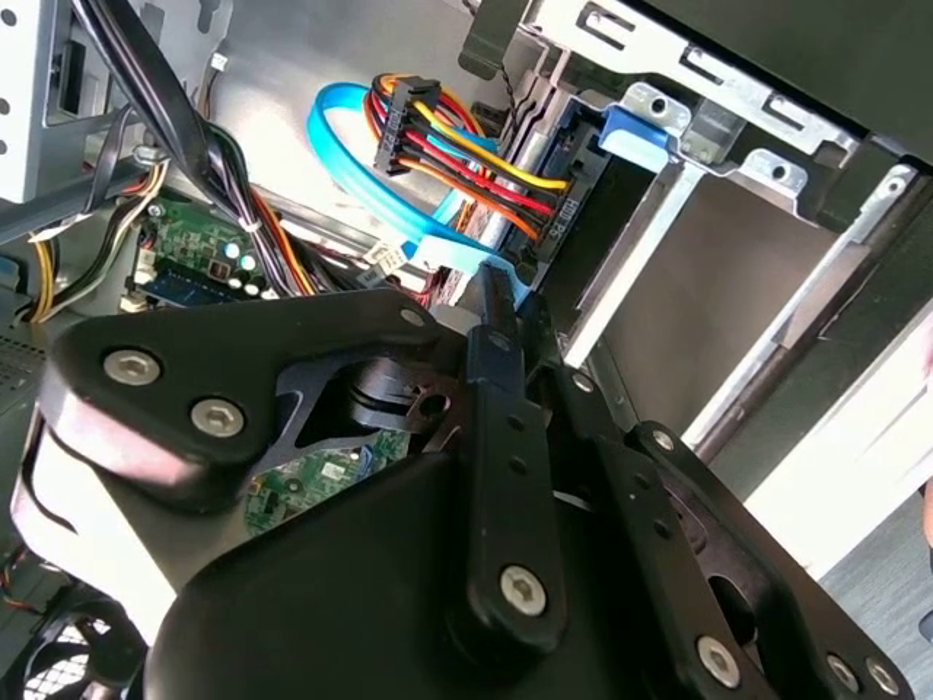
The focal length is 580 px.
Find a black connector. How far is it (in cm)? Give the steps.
Pixel: (413, 88)
Endpoints: (393, 174), (421, 79)
Size in the image = √((421 − 393)² + (174 − 79)²) = 99 px
Real size ≈ 2.5 cm
Depth = focal length × real size / size in the image = 580 × 2.5 / 99 = 14.6 cm
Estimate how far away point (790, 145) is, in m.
0.14
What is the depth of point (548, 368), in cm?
12.6
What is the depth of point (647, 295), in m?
0.29
